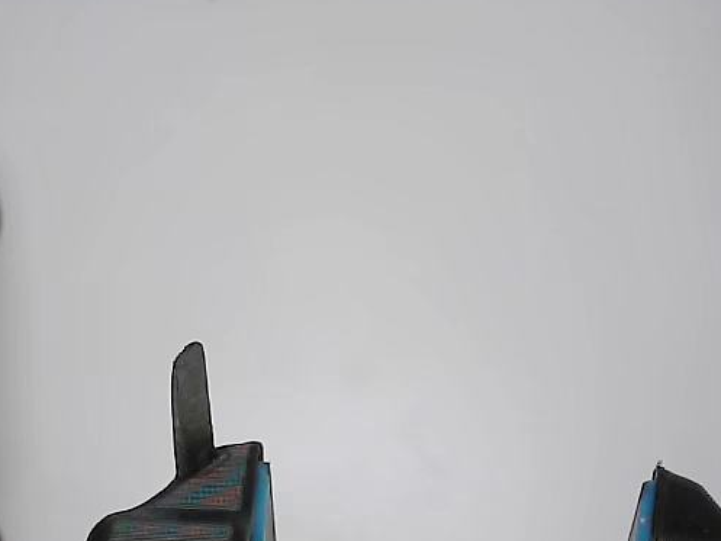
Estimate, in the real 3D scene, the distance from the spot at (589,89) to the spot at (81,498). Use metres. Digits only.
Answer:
0.219
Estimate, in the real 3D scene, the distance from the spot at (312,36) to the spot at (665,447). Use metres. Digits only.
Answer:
0.188
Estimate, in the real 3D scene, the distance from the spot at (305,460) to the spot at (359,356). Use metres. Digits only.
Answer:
0.036
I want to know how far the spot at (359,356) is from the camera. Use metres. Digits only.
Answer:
0.300
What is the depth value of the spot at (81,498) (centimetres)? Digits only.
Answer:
28.0
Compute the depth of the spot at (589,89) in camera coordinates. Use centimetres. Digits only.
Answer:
34.2
